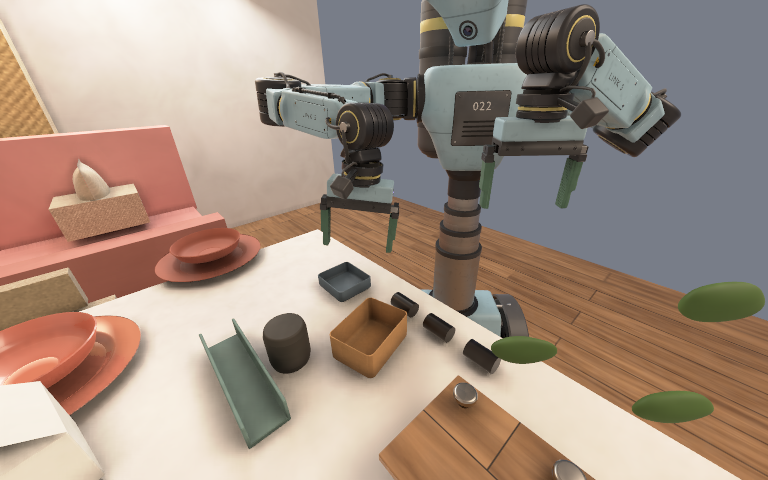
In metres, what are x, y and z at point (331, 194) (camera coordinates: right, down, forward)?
(-0.089, -0.077, 0.494)

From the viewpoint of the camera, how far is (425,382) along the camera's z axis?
46.6 centimetres

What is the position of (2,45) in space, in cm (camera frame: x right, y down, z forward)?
(-195.6, -99.7, 149.9)

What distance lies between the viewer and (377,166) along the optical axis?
0.480 meters

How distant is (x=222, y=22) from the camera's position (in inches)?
87.37

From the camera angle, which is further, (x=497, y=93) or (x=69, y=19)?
(x=69, y=19)

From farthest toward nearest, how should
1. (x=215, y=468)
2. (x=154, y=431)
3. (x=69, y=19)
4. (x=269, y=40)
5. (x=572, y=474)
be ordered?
(x=269, y=40)
(x=69, y=19)
(x=154, y=431)
(x=215, y=468)
(x=572, y=474)

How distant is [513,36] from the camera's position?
82.9cm

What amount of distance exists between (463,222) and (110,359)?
2.946 feet

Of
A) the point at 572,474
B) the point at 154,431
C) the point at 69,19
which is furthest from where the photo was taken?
the point at 69,19

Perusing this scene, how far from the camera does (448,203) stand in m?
0.983

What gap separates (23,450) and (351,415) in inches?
13.69

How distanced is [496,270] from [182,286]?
71.78 inches

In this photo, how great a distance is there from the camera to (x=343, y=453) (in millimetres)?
378

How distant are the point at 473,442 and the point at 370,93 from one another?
0.751 m

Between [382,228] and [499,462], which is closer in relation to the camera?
[499,462]

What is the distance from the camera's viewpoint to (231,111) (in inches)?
96.43

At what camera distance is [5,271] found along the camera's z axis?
1.066 m

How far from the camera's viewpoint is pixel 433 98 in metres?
0.760

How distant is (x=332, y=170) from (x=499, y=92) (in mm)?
2729

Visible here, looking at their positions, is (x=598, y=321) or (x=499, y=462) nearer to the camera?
(x=499, y=462)

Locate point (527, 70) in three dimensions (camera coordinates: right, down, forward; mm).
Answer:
(193, -228, 394)

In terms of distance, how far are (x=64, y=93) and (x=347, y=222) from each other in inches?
80.86
